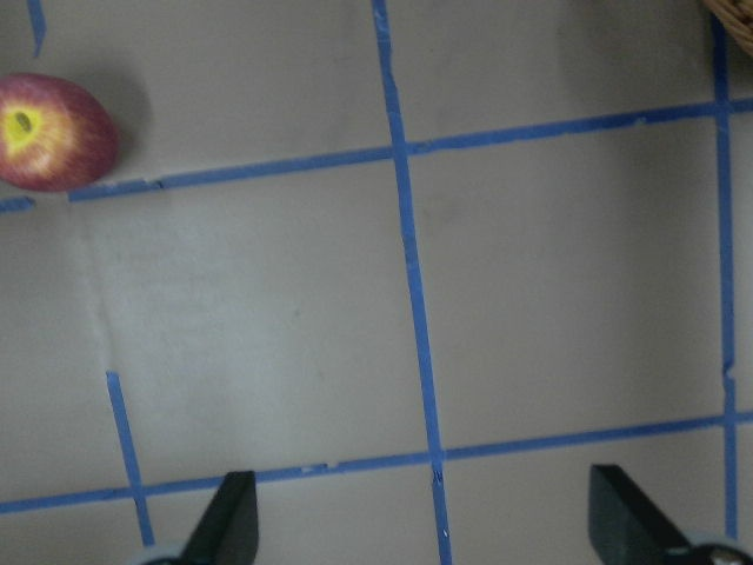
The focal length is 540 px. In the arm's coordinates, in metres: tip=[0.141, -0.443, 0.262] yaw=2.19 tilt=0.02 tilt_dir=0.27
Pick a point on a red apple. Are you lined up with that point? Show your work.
Red apple: at (59, 135)
Where the gripper would land: (398, 320)
Gap right in the picture ≈ -0.211 m
Gap up in the picture ≈ 0.132 m
Picture right, in the arm's axes = (cos(yaw), sin(yaw)) = (cos(2.19), sin(2.19)) = (-0.580, 0.814)
Picture up, in the arm's axes = (-sin(yaw), cos(yaw)) = (-0.814, -0.580)
Move = gap right × picture right + gap up × picture up = -0.211 × (-0.580, 0.814) + 0.132 × (-0.814, -0.580) = (0.015, -0.248) m
Goal = tip + move = (0.141, -0.443) + (0.015, -0.248) = (0.156, -0.691) m
Distance to move = √(0.015² + (-0.248)²) = 0.248 m
Lined up (within 0.02 m)? 0.248 ≥ 0.02, so no
